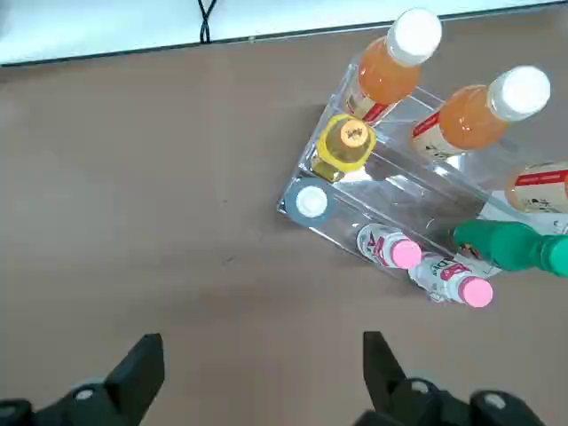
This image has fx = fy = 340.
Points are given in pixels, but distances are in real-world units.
dist the spot at column 346, row 319 to the spot at column 436, row 24? I get 52.1 centimetres.
If I'm looking through this camera, how far away is the spot at column 476, row 126? About 31.9 centimetres from the camera.
What's the z-distance of the spot at column 346, row 319 from the camera? It's 65.4 centimetres away.
nearer the camera? the spot at column 462, row 96 or the spot at column 207, row 220 It looks like the spot at column 462, row 96 is nearer.
What's the camera depth reading for the spot at column 145, row 275? It's about 66.4 centimetres away.
Measure how far the spot at column 471, row 259 and the spot at column 145, row 275 are from each other. Around 57.5 centimetres, point to point.
